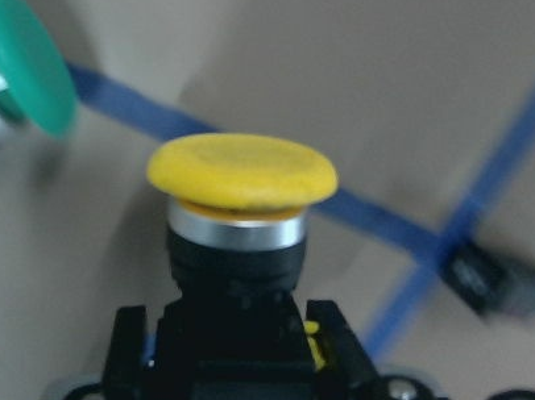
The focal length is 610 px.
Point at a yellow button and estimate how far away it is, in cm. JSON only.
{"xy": [231, 171], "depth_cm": 13.6}
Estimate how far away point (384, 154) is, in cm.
19.0
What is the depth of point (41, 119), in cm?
14.9
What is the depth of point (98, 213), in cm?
18.4
